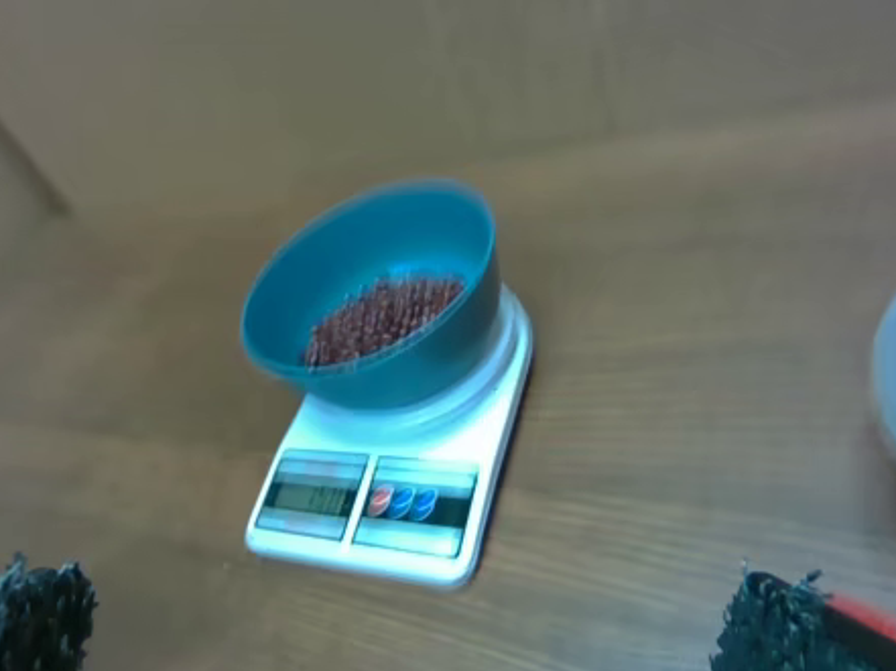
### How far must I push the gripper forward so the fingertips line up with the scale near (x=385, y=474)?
260 mm.

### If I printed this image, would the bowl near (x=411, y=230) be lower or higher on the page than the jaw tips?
Higher.

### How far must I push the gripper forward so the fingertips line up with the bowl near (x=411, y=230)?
384 mm.

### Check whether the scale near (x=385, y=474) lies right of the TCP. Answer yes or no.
No.

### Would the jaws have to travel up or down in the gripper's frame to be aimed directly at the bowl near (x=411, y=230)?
Down.

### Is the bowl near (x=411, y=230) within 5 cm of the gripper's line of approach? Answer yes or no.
Yes.

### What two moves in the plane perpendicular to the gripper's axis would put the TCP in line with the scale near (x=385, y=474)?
Left: 18 mm, down: 153 mm.

